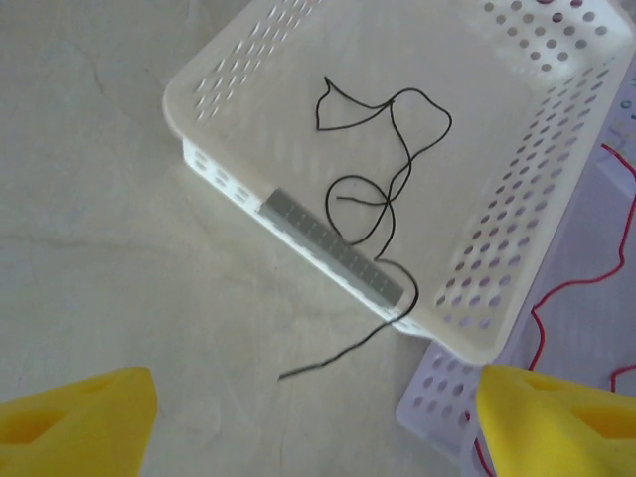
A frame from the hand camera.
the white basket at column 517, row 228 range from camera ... 0.253 meters
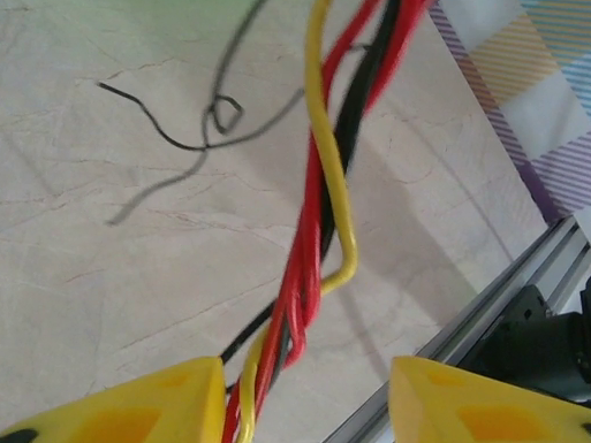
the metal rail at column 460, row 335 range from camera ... 0.355 meters
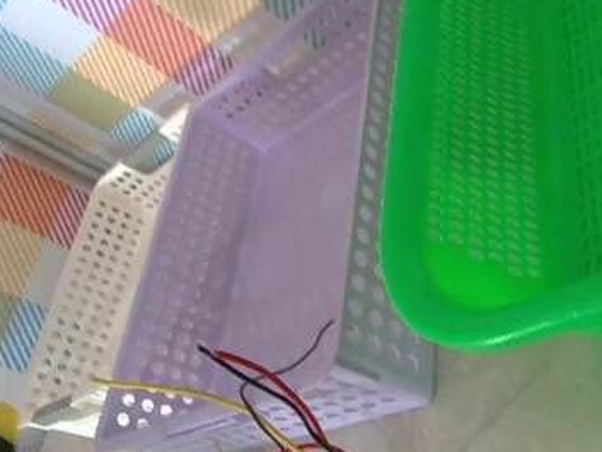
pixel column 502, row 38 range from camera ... 0.395 meters
